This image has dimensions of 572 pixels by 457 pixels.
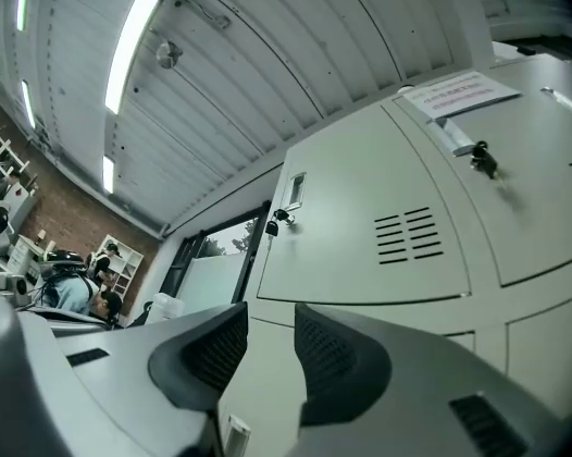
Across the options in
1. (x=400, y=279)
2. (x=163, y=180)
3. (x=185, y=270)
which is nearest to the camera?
(x=400, y=279)

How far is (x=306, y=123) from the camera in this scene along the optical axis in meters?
1.42

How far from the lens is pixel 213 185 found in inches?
90.72

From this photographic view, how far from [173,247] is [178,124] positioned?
297.3 centimetres

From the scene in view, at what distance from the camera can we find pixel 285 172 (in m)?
0.44

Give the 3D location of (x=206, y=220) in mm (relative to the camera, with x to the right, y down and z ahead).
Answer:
(-1405, -138, 2690)

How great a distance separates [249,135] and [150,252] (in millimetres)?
4171

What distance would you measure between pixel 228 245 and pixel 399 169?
2.18 meters

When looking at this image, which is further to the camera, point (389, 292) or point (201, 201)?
point (201, 201)

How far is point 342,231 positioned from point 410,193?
109mm

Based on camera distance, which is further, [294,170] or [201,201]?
[201,201]

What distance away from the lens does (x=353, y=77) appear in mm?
1004

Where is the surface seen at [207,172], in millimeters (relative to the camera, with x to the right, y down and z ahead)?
(-1111, -801, 2099)

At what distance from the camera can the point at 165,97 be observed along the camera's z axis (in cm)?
118.8

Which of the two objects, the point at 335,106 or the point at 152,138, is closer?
the point at 335,106

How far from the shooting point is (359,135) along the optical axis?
331 mm

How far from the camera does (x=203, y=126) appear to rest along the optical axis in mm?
1508

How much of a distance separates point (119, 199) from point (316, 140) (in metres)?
5.18

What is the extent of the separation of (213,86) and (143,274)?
449.7cm

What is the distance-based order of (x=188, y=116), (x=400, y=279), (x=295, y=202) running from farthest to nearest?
(x=188, y=116)
(x=295, y=202)
(x=400, y=279)

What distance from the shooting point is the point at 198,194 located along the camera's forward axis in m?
2.54

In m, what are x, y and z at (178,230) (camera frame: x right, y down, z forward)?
(-2.453, 0.055, 3.319)

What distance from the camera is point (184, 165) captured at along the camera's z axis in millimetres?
2031
